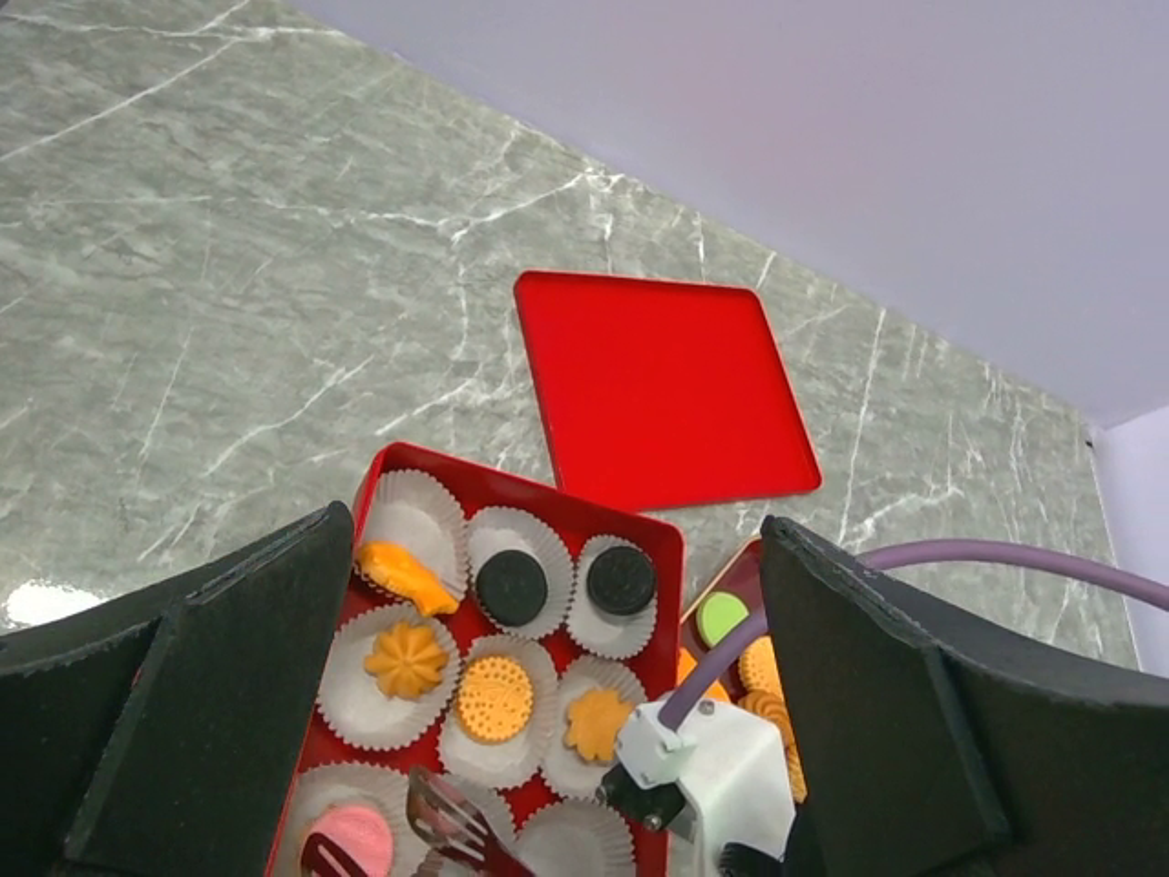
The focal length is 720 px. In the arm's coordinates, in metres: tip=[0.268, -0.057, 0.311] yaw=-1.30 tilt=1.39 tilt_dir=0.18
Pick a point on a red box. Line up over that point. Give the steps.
Red box: at (391, 459)
Where the gripper would land: (321, 700)
Error right in the image ≈ 0.009 m
Error up in the image ≈ 0.127 m
Image right, in the arm's axes = (cos(yaw), sin(yaw)) = (cos(-1.30), sin(-1.30)) = (0.267, -0.964)
Image up, in the arm's axes = (-sin(yaw), cos(yaw)) = (0.964, 0.267)
Move = error right · image right + error up · image up = 0.009 · (0.267, -0.964) + 0.127 · (0.964, 0.267) = (0.125, 0.025) m
New position = tip + move = (0.268, -0.057) + (0.125, 0.025) = (0.393, -0.032) m
Distance to move = √(0.125² + 0.025²) = 0.127 m
Lined up before the move (within 0.02 m)? 0.127 ≥ 0.02, so no
